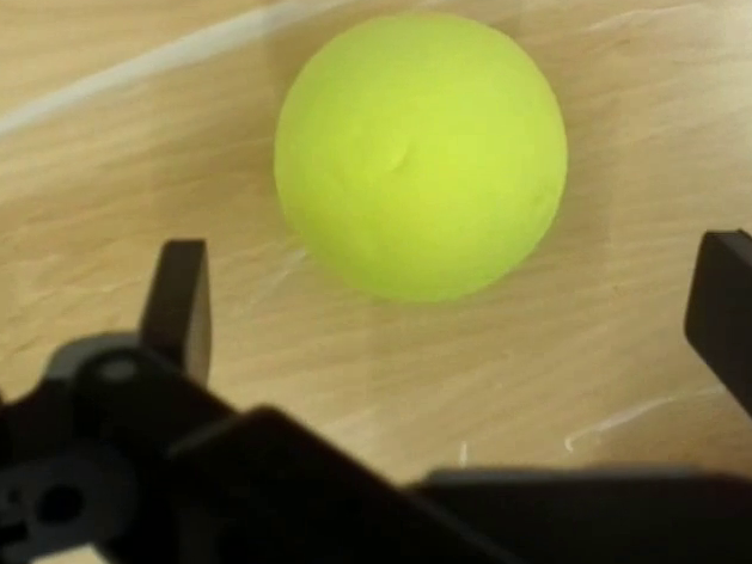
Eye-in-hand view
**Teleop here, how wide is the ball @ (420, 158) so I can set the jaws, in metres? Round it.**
0.06 m

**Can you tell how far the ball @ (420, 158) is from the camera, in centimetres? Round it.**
16 cm

